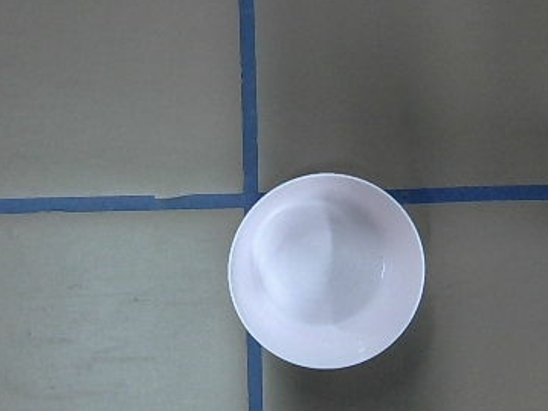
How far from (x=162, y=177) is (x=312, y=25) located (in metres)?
0.139

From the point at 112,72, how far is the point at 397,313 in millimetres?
239

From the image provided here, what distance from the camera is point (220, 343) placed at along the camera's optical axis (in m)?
0.476

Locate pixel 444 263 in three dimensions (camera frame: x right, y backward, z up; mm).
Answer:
(114, -475, -39)

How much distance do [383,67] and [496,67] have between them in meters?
0.074

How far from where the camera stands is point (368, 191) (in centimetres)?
43.9

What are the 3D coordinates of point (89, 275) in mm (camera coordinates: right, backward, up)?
(-124, -471, -47)

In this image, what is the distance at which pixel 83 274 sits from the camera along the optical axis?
1.545ft

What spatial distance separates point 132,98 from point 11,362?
196 millimetres

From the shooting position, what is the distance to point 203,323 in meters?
0.475

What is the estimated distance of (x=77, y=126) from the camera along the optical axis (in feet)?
1.520

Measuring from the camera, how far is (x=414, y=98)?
46.6 cm

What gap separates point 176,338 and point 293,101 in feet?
0.579

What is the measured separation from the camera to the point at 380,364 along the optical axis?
0.479m

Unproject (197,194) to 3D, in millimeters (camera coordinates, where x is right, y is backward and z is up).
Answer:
(-51, -468, 7)

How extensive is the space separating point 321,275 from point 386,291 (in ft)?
0.146

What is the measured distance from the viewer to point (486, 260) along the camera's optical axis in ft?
1.559

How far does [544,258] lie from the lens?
18.74 inches
